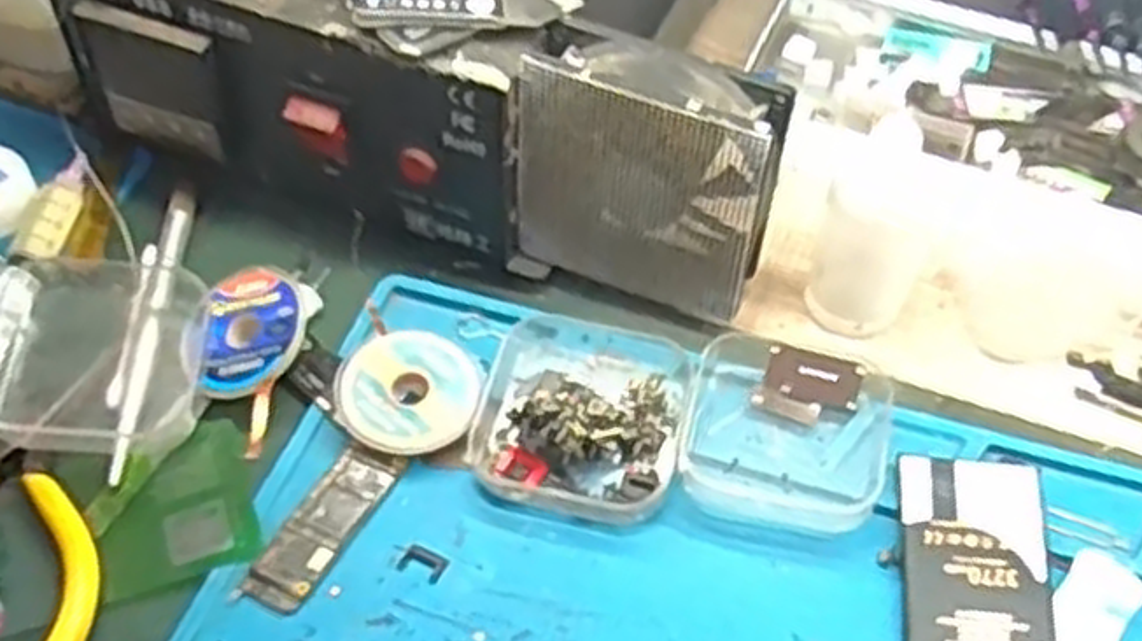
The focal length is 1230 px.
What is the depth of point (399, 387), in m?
0.383
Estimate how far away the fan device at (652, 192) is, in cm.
40.0
